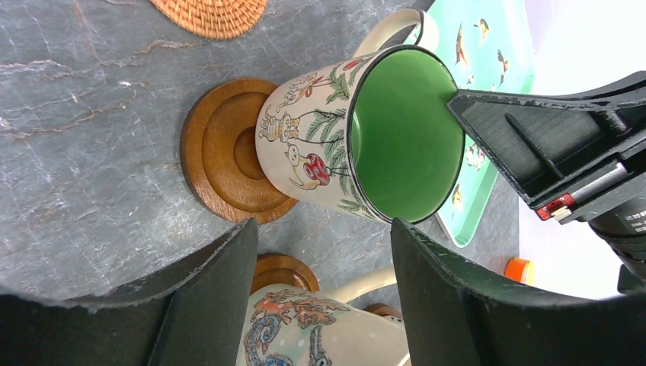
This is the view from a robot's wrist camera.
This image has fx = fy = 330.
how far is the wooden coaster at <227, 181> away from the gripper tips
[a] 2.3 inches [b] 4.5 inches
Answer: b
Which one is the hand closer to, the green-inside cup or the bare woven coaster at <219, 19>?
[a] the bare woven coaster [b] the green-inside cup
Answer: b
